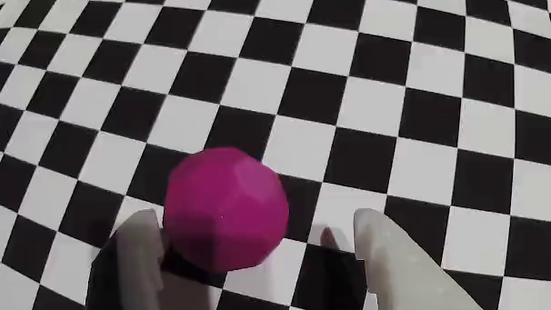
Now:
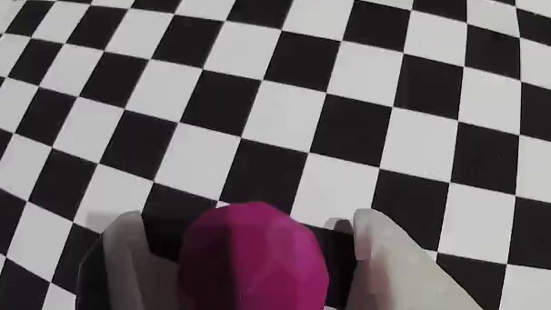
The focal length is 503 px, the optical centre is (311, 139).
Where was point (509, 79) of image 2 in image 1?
[453, 51]
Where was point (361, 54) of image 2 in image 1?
[322, 33]
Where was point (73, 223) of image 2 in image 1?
[77, 180]
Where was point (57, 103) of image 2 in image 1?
[62, 83]
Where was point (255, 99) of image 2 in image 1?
[231, 73]
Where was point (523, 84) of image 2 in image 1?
[466, 55]
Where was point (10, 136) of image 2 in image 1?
[21, 113]
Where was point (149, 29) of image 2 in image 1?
[141, 19]
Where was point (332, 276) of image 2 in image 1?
[295, 216]
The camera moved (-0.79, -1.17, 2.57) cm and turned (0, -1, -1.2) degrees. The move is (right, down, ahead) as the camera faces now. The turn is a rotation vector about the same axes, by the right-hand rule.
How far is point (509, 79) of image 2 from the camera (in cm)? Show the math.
In image 1: (453, 51)
Lens distortion: too large to triangulate
Depth ≈ 14.9 cm
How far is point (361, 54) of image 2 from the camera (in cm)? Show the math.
In image 1: (322, 33)
Lens distortion: small
Without the rotation = (322, 33) rotated by (0, 1, 1.2) degrees = (333, 33)
Shift in x = 333 - 361 = -28 px
Pixels from centre = 333 - 311 = 22 px
Depth = (focal length × move right - pixels from centre × move ahead) / shift = (503 × (-0.79) - 22 × 2.57) / (-28) = (-397.37 - 56.54) / (-28) = -453.91 / (-28) = 16.2 cm
